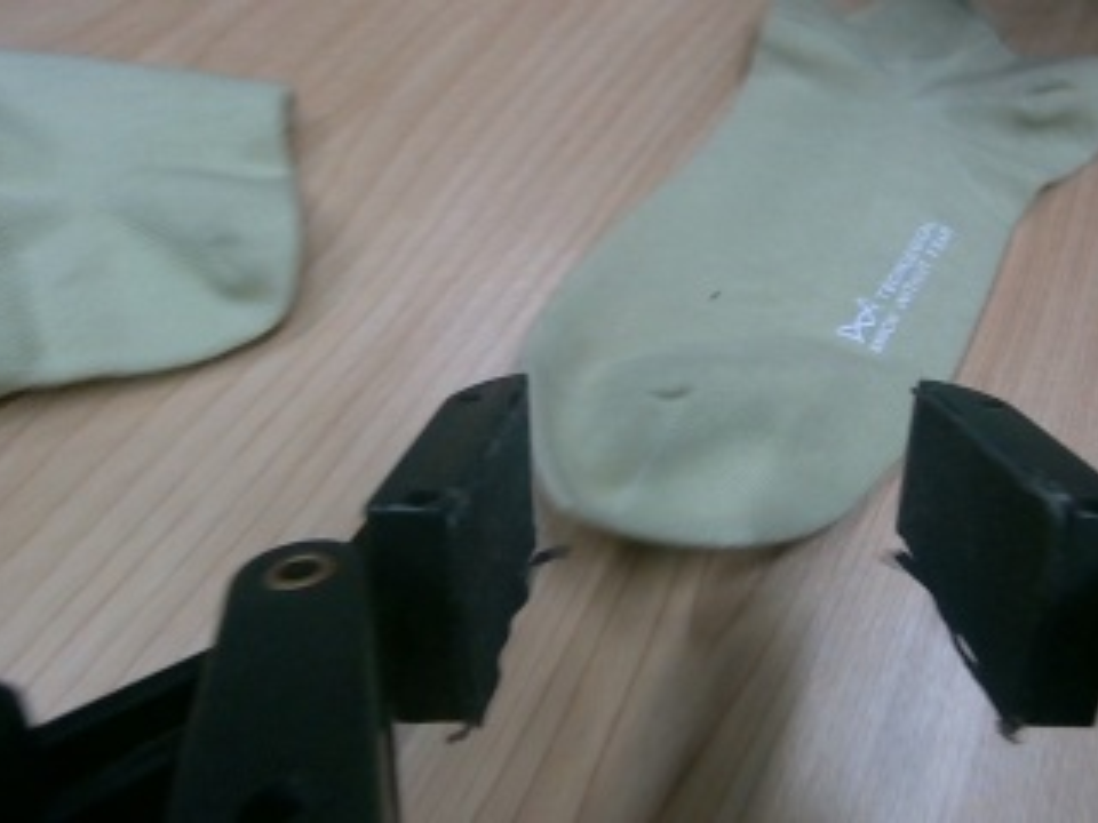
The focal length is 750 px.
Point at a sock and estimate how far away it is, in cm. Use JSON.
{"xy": [746, 327], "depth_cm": 15.6}
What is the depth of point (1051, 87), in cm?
19.1
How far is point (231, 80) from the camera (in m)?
0.177
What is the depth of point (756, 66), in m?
0.198
